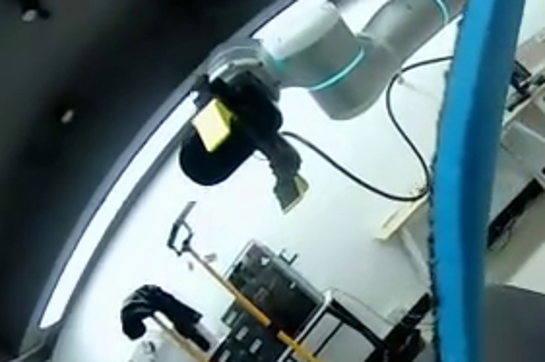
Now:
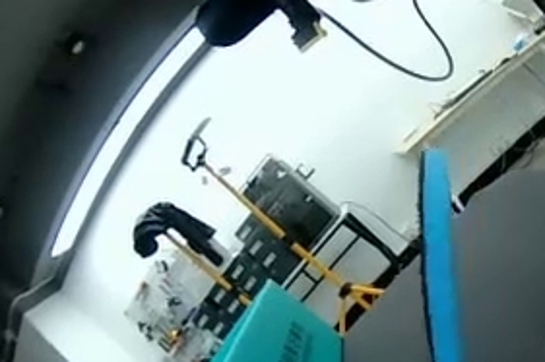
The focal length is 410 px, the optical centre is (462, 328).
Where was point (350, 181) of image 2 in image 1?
[333, 265]
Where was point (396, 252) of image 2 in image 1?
[381, 336]
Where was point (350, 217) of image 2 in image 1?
[333, 304]
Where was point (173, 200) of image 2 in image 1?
[160, 283]
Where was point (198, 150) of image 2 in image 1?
[184, 235]
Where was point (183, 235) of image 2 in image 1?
[170, 318]
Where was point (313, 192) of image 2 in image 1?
[297, 279]
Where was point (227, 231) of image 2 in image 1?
[213, 316]
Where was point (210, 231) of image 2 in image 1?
[196, 315]
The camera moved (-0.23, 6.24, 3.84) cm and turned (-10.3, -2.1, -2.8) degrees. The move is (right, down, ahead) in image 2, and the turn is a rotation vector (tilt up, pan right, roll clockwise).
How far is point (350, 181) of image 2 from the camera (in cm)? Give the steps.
Same point in image 1: (333, 265)
Lens distortion: too large to triangulate
Depth by eye ≈ 279.9 cm
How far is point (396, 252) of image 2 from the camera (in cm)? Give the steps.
Same point in image 1: (381, 336)
Lens distortion: small
Without the rotation = (381, 336) rotated by (10.3, 2.1, 2.8) degrees = (397, 258)
Disparity in y = 258 - 252 = 6 px, too small to triangulate
Depth by eye ≈ 316.7 cm
